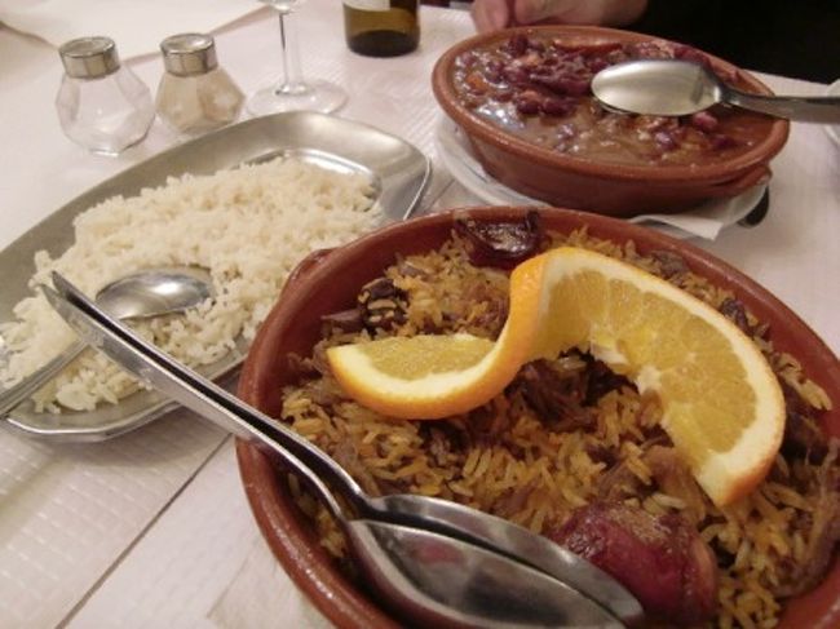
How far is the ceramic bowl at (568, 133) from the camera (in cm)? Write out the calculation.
Edge pixels: (430, 80), (788, 140)
Real span: about 23.1 cm
Span in the image = sqrt((788 - 430)^2 + (140 - 80)^2) = 363 px
Focal length: about 680 px
Distance = focal length * real span / span in the image = 680 * 23.1 / 363 = 43.3 cm
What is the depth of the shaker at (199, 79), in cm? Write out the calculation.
Edge pixels: (195, 32), (195, 136)
Real span: about 6.9 cm
Span in the image = 136 - 32 = 104 px
Distance = focal length * real span / span in the image = 680 * 6.9 / 104 = 45.1 cm
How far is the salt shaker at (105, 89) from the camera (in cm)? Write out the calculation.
Edge pixels: (105, 36), (105, 155)
Real span: about 7.4 cm
Span in the image = 155 - 36 = 119 px
Distance = focal length * real span / span in the image = 680 * 7.4 / 119 = 42.3 cm
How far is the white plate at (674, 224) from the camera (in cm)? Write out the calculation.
Edge pixels: (437, 153), (762, 220)
Real span: about 21.9 cm
Span in the image = sqrt((762 - 437)^2 + (220 - 153)^2) = 332 px
Distance = focal length * real span / span in the image = 680 * 21.9 / 332 = 44.9 cm
